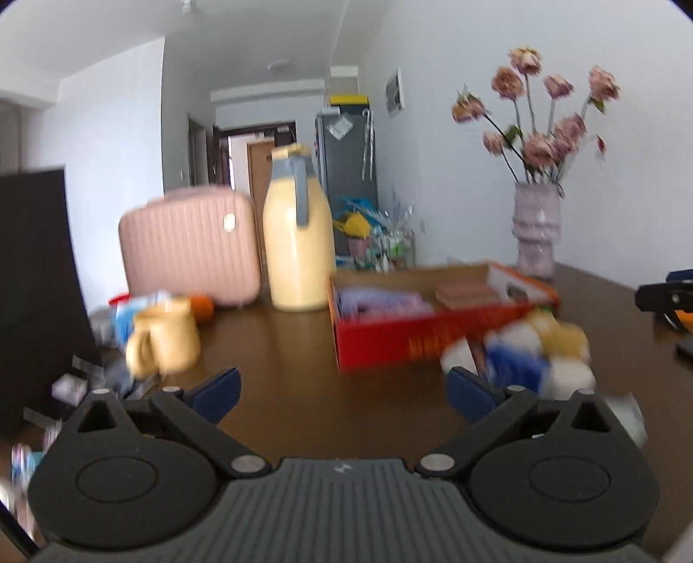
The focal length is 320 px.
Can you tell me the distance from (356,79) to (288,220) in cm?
367.6

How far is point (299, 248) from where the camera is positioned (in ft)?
1.932

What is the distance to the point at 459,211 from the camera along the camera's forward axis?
157.4 centimetres

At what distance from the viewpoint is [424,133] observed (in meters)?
1.826

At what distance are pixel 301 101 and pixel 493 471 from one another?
5.105m

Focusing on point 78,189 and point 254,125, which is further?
point 254,125

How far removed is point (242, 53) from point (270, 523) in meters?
3.970

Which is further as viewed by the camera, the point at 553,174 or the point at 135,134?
the point at 135,134

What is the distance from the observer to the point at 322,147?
299.8cm

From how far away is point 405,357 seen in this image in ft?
1.280

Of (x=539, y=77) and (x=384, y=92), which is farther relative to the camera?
(x=384, y=92)

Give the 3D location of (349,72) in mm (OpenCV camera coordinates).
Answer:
(60, -2632, 3275)

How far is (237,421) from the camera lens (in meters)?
0.306

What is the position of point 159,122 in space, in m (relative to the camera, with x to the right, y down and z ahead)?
(-1.633, -1.473, 2.230)

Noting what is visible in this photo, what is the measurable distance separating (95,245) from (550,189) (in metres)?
3.385

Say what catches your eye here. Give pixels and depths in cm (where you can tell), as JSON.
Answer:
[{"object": "plush toy", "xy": [537, 355]}, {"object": "box", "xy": [390, 342], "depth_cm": 38.1}]

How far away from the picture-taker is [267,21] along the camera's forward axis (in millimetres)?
2156

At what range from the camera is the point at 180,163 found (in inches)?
111.69
